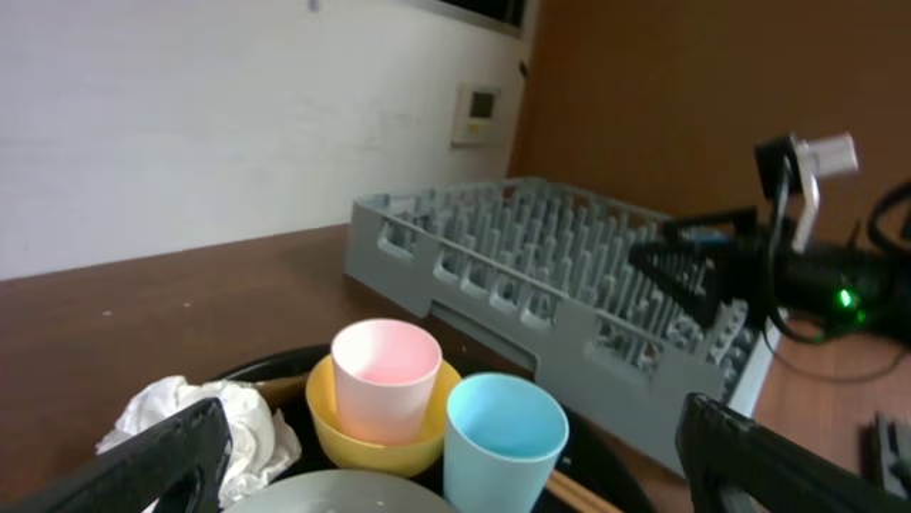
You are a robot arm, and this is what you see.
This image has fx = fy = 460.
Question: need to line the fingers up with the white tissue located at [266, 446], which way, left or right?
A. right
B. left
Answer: B. left

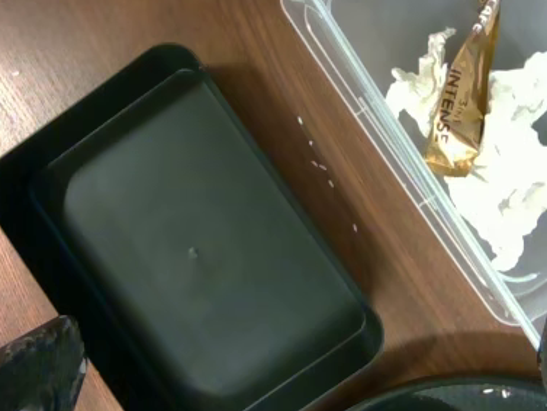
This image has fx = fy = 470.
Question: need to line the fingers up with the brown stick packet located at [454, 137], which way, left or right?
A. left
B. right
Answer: B. right

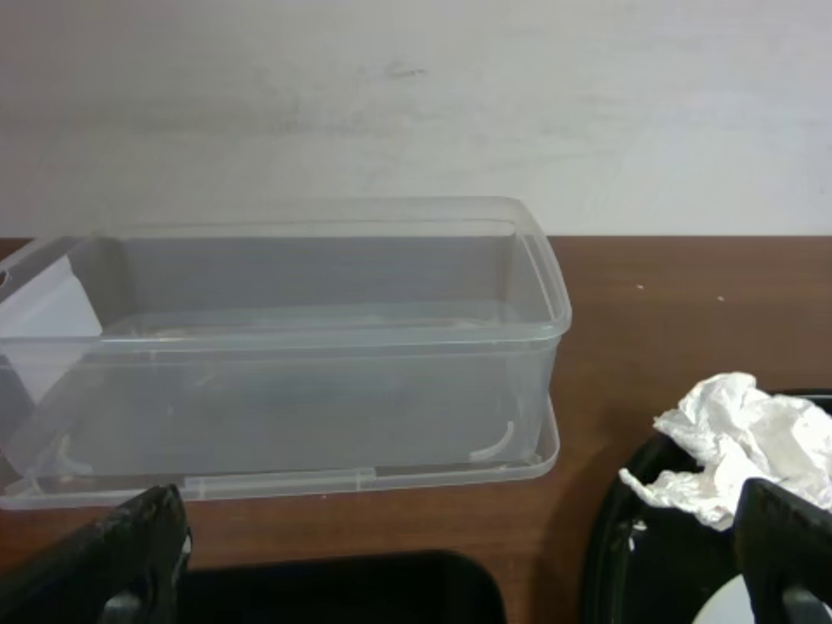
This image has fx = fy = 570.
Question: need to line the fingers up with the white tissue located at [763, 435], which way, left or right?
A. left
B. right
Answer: B. right

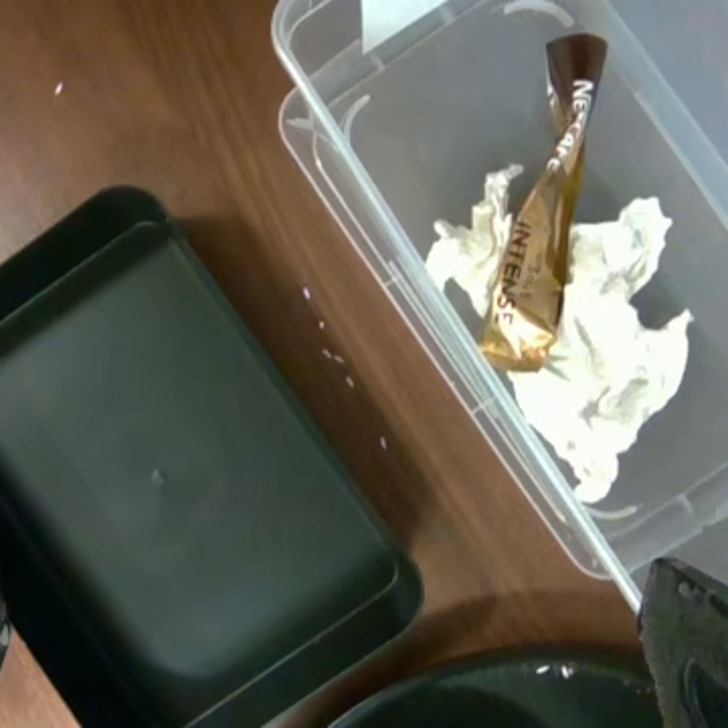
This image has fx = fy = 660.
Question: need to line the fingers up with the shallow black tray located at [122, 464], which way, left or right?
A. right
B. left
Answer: B. left

